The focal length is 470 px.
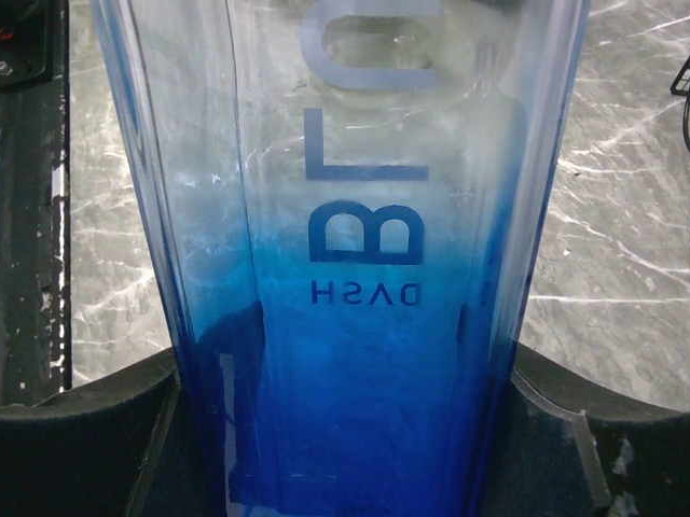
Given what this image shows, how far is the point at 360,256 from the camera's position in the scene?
7.2cm

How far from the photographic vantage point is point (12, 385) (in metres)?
0.334

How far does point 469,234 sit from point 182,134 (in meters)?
0.044

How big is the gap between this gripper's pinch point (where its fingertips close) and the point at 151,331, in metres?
0.233

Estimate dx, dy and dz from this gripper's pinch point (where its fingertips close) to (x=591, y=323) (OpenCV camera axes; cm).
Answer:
(15.2, 2.3, 13.7)

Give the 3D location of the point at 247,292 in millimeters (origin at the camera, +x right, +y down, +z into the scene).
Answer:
(-15, 5, 75)

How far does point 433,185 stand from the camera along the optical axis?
0.068 m

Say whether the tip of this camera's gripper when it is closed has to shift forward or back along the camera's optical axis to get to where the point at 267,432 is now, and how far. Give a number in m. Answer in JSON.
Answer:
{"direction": "back", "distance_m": 0.063}

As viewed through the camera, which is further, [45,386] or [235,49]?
[45,386]

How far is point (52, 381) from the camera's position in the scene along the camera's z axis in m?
0.330

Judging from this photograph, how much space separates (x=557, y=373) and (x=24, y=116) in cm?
50.1

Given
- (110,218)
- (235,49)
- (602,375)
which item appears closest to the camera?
(235,49)

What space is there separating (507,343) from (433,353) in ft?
0.046

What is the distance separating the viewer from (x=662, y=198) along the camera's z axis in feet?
1.016

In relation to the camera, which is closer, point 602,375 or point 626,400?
point 626,400

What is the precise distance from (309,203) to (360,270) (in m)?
0.013

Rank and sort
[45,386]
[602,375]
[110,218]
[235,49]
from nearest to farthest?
[235,49] < [602,375] < [45,386] < [110,218]

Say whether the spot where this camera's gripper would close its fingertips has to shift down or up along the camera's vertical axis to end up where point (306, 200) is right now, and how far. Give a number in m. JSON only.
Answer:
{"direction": "up", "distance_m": 0.026}

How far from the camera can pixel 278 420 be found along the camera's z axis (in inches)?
3.35

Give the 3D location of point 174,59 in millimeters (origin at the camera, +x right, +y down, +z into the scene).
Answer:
(-22, -26, 62)

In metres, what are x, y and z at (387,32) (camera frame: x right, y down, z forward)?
(0.006, -0.030, 0.062)

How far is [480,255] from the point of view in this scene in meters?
0.072

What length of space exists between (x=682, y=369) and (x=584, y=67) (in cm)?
24.2

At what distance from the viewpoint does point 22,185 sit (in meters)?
0.404

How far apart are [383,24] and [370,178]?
0.81 inches

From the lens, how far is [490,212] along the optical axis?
0.070m
